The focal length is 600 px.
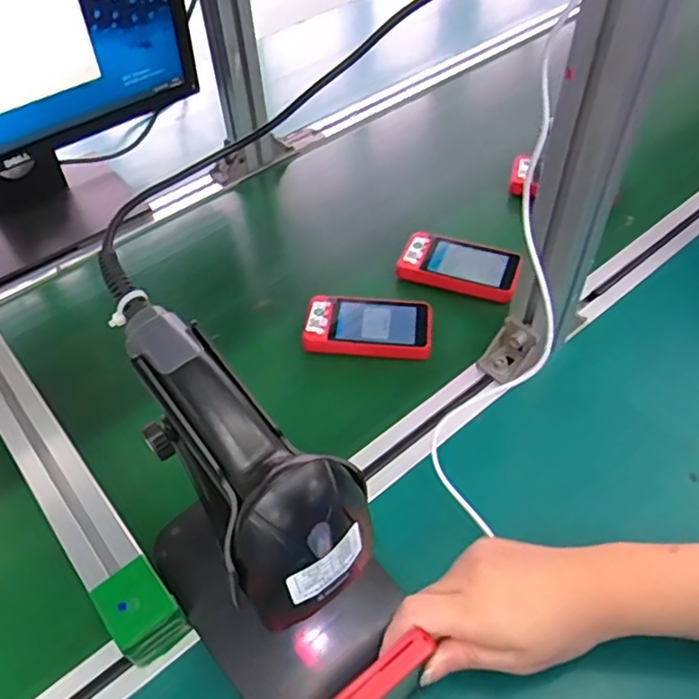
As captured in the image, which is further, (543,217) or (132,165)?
(132,165)

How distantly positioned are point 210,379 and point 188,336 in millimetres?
25

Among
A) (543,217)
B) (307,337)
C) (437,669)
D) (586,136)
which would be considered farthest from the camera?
(307,337)

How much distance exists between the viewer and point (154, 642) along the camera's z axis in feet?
1.225

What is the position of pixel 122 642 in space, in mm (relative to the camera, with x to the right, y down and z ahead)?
(-143, 185, 368)

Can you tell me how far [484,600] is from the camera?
345 mm

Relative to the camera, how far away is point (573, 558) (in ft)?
1.236

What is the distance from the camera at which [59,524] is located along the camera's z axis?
16.71 inches

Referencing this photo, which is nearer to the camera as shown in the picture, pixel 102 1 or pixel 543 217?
pixel 543 217

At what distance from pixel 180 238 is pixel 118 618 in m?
0.546

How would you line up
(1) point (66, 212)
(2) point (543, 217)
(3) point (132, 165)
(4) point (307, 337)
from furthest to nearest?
(3) point (132, 165), (1) point (66, 212), (4) point (307, 337), (2) point (543, 217)

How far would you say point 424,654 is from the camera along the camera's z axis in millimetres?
340

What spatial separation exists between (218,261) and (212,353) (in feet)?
1.572

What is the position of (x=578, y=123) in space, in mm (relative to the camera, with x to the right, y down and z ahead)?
(149, -147, 403)

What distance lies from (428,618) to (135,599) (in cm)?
18.9

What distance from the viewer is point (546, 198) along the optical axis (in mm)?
462

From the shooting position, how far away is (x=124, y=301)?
0.280 meters

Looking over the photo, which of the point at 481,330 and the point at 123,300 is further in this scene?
the point at 481,330

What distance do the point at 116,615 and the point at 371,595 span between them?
16.9cm

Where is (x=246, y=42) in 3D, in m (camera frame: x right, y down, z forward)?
(-0.117, -0.343, 0.680)

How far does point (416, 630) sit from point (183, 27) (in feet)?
2.166

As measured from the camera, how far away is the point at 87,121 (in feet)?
2.281

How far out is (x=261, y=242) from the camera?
87.8cm
